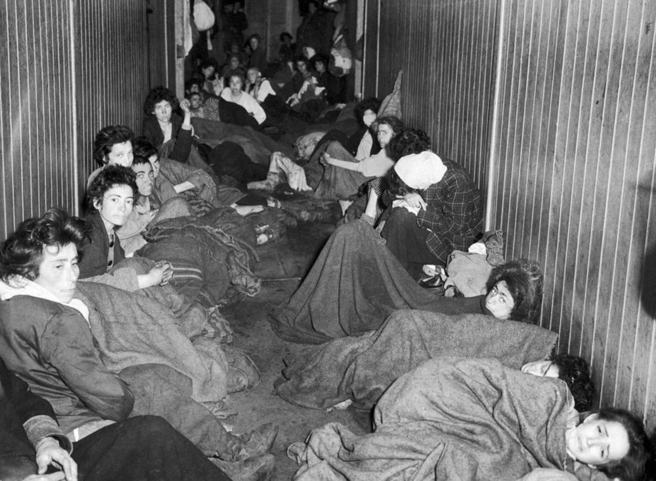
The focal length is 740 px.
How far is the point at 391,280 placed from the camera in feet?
14.6

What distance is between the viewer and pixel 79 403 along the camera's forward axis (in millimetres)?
2836

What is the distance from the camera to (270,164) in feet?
27.1

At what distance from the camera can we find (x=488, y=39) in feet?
16.8

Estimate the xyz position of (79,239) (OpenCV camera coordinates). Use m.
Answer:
(-1.03, 0.00, 3.07)

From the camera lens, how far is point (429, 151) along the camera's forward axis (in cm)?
511

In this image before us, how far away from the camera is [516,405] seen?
9.36ft

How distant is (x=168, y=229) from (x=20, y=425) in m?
2.71

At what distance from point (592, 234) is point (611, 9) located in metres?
1.01

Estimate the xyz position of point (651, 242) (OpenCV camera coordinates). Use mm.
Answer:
(1266, 6, 2891)

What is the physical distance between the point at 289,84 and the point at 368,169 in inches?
199

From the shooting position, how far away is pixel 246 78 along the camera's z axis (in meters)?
11.5

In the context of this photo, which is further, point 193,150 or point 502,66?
point 193,150

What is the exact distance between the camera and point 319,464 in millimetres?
2982

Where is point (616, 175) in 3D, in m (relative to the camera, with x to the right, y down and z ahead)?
(1.25, -0.28, 3.20)

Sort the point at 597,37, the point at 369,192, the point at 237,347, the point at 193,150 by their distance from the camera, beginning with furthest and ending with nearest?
the point at 193,150, the point at 369,192, the point at 237,347, the point at 597,37

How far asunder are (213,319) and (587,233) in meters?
2.19

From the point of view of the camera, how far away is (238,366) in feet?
13.1

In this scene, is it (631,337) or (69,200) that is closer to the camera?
(631,337)

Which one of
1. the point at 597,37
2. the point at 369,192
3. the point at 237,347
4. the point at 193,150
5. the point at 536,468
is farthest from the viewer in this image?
the point at 193,150

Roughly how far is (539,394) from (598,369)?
2.16 feet

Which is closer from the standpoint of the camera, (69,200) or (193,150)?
(69,200)

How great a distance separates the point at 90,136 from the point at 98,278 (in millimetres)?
2115
